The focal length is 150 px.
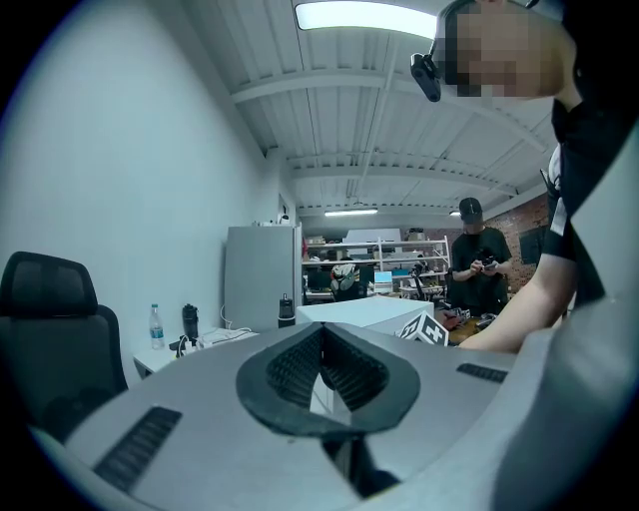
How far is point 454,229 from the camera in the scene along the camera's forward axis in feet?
12.424

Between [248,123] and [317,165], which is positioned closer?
[248,123]

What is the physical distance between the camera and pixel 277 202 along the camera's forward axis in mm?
1744

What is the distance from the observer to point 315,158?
7.107ft

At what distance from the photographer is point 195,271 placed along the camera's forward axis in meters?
0.793

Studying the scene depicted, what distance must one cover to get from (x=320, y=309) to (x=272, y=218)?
1428mm

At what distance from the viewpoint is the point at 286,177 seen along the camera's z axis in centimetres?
210.3

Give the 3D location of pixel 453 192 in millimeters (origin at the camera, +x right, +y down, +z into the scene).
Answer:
(3162, -1374, 2750)

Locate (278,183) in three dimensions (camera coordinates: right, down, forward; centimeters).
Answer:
(-52.8, -84.5, 177.7)

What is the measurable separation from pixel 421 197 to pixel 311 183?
8.907ft

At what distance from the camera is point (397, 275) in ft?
11.105

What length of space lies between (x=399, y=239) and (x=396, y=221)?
52.4 cm

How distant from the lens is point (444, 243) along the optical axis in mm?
3404

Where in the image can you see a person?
[478,264]

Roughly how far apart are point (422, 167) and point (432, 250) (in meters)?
2.573

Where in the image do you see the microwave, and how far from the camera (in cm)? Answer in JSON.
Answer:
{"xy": [363, 311], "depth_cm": 48.7}

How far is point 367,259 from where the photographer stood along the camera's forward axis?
3.577m

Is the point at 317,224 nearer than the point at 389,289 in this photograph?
No

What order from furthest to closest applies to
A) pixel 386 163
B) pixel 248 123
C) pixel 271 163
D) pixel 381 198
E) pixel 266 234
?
pixel 381 198 > pixel 386 163 > pixel 271 163 > pixel 248 123 > pixel 266 234
